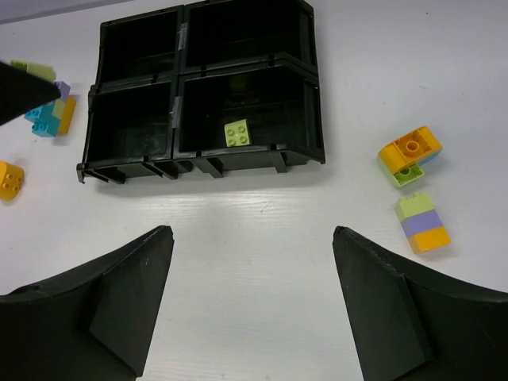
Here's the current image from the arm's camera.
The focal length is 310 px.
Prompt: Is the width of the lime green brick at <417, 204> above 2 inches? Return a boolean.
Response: false

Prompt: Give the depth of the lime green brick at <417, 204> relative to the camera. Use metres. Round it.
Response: 0.34

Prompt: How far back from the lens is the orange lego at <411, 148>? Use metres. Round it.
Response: 0.36

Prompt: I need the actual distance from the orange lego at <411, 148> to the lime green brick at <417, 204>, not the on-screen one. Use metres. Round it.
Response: 0.07

